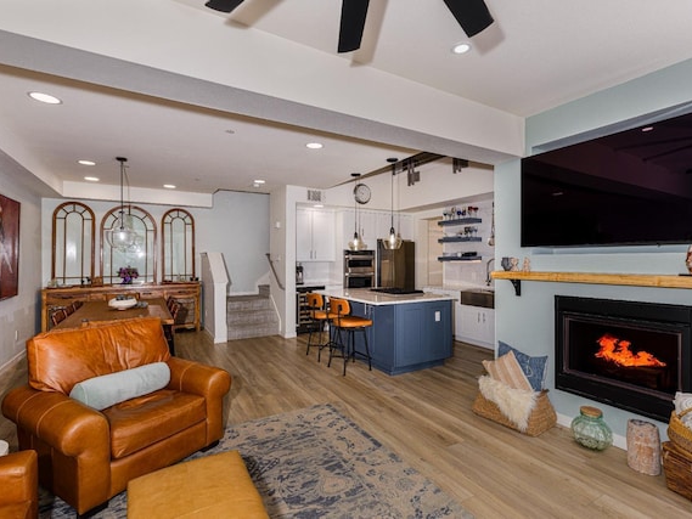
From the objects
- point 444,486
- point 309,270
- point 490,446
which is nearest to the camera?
point 444,486

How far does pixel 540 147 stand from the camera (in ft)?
11.0

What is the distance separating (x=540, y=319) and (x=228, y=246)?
622cm

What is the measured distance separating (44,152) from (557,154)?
5557mm

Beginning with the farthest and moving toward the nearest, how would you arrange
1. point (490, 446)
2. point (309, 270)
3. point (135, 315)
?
point (309, 270) → point (135, 315) → point (490, 446)

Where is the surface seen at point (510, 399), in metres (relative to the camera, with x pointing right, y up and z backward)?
(1.38, -1.17, -3.00)

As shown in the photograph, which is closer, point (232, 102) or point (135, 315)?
point (232, 102)

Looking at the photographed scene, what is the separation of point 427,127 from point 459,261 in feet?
13.9

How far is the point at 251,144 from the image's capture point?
4.04 meters

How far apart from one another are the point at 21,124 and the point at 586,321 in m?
5.38

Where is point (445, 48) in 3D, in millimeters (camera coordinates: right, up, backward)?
(641, 1359, -2296)

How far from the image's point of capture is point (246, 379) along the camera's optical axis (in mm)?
4225

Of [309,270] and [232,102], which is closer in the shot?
[232,102]

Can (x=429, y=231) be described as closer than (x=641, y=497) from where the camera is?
No

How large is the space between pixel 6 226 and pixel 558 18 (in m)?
6.04

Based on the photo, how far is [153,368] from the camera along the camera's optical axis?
269 centimetres

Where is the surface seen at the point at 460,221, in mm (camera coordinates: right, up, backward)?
(2052, 675, -6413)

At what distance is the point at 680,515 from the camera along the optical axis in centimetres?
203

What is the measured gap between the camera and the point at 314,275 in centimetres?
747

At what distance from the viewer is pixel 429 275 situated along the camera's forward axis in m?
7.55

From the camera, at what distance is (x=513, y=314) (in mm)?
3504

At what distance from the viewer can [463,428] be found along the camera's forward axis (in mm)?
3027

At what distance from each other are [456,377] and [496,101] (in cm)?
305
